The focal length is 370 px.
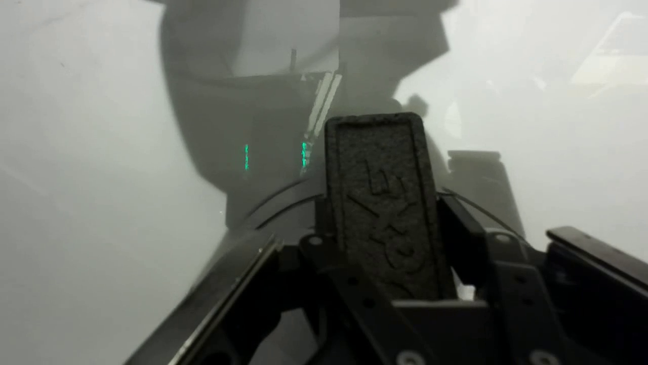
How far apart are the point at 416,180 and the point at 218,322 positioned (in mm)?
117

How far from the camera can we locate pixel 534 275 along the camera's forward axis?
0.098m

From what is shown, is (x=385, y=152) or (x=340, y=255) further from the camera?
(x=385, y=152)

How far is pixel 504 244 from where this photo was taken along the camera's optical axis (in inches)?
4.81

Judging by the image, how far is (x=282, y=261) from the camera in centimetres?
12.0

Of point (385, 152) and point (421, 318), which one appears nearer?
point (421, 318)

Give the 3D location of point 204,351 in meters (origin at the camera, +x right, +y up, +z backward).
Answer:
(-0.026, -0.036, -0.079)

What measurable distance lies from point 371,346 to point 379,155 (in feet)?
0.391

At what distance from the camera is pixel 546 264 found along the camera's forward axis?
0.392 feet

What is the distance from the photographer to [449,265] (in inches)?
5.97

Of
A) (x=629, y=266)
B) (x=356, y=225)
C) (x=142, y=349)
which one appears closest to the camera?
(x=142, y=349)

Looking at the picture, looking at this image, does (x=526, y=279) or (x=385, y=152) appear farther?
(x=385, y=152)

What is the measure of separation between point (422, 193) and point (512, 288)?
0.083 meters

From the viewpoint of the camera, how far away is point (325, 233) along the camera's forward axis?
129 mm

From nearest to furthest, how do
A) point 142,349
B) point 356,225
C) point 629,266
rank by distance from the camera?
point 142,349
point 629,266
point 356,225

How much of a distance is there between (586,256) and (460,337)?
56mm

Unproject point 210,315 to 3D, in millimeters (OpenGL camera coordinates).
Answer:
(-27, -31, -88)

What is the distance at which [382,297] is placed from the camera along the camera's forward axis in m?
0.089

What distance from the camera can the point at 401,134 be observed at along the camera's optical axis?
0.614ft

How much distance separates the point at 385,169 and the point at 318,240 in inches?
2.64

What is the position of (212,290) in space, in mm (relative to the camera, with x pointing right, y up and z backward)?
(-29, -28, -97)

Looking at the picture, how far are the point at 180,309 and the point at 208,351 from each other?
1.5 centimetres

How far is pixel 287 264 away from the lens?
0.120m
